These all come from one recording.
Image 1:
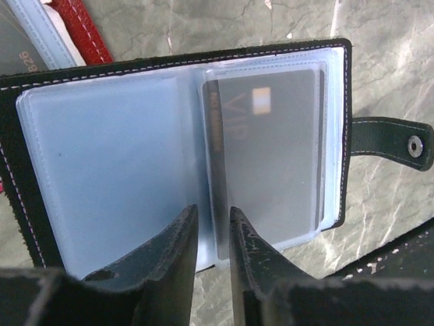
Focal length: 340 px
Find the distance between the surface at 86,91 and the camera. about 115 millimeters
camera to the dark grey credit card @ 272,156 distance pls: about 157 millimeters
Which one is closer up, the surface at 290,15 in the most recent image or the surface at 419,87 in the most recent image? the surface at 290,15 in the most recent image
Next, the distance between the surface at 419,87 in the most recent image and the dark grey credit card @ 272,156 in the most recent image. about 109 millimeters
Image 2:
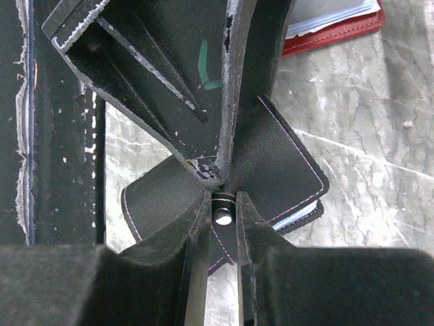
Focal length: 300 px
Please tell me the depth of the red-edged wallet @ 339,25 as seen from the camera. about 189 millimeters
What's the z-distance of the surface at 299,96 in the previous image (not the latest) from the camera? about 156 millimeters
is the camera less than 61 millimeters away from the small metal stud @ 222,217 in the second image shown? no
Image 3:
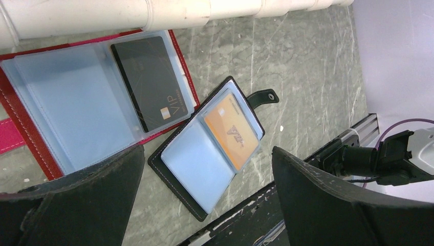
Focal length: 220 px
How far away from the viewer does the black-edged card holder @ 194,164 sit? about 246 millimeters
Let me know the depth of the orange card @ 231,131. about 278 millimeters
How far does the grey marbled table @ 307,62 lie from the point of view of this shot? about 430 millimeters
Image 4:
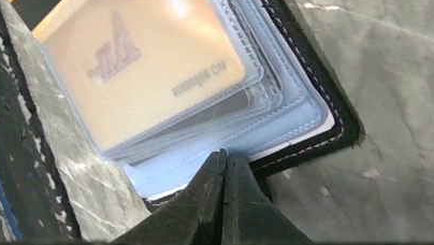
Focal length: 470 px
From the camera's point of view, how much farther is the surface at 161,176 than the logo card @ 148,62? about 32 millimeters
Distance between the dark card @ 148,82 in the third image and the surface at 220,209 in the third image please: about 176 millimeters
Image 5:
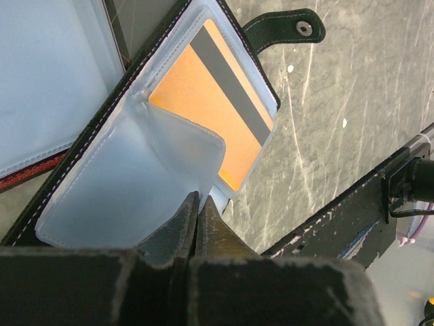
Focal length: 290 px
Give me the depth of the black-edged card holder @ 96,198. about 129 millimeters
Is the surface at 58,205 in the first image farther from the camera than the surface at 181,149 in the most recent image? no
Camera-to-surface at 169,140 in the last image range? about 143 millimeters
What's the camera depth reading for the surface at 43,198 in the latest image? about 114 millimeters
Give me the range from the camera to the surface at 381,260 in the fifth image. about 409 millimeters
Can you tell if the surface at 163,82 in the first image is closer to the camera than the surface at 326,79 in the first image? yes
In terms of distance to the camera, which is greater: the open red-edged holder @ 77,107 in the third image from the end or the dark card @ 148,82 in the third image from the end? the dark card
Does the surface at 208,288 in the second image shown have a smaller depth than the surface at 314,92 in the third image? yes
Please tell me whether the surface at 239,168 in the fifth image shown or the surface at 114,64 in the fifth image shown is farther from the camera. the surface at 239,168 in the fifth image shown
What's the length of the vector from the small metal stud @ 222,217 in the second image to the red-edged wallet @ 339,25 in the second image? about 148 millimeters
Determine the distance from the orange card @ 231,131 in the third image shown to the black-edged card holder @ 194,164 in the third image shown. about 65 millimeters
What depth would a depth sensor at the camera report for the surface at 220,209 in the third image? about 279 millimeters
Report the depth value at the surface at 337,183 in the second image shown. about 198 millimeters
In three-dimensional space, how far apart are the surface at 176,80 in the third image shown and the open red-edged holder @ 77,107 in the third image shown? about 98 millimeters
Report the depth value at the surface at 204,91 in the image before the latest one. about 136 millimeters
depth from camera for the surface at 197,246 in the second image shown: about 88 millimeters
